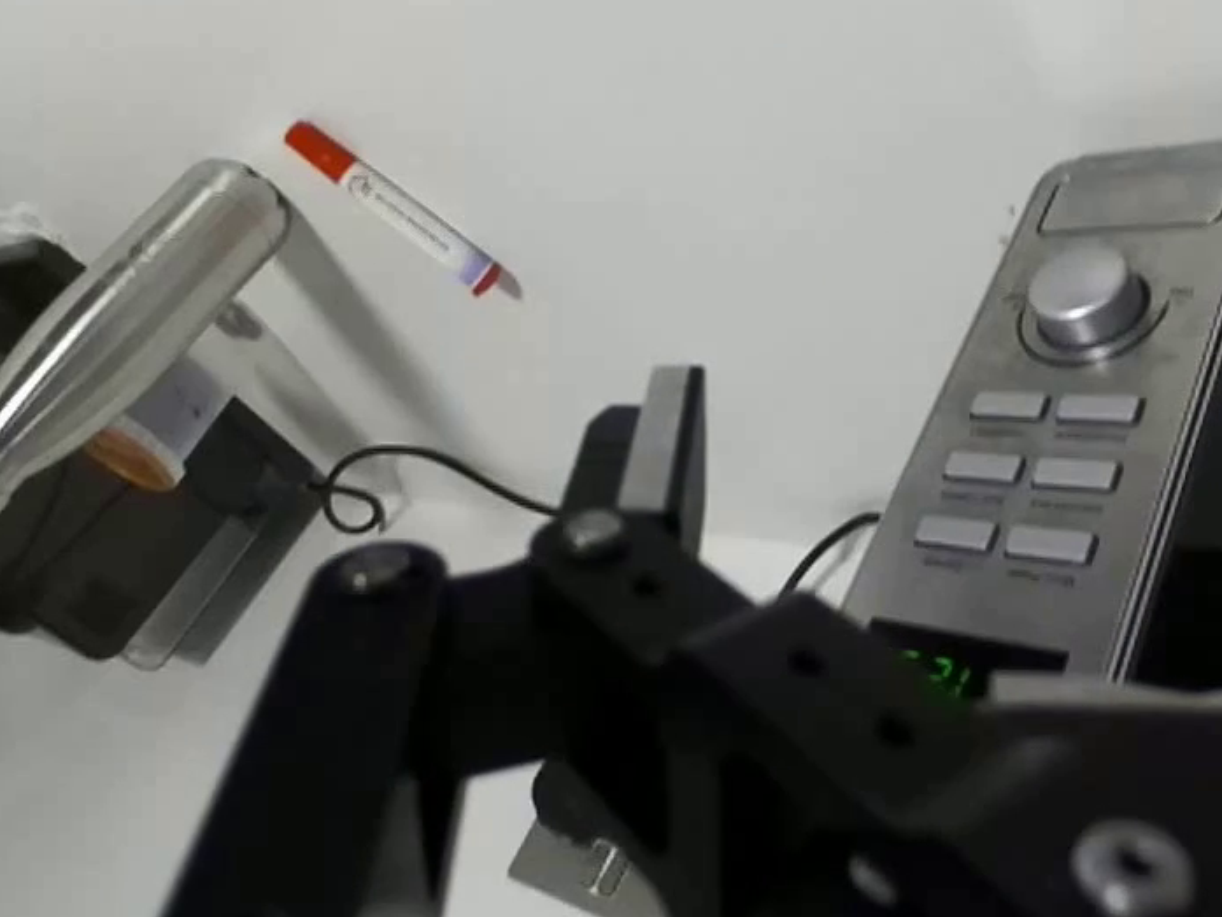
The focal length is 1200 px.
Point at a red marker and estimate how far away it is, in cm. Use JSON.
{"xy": [395, 207], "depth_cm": 68.3}
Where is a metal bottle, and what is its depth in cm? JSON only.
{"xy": [116, 344], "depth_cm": 68.6}
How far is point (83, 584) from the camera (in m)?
1.012
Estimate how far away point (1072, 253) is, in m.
0.358
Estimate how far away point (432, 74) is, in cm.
57.8
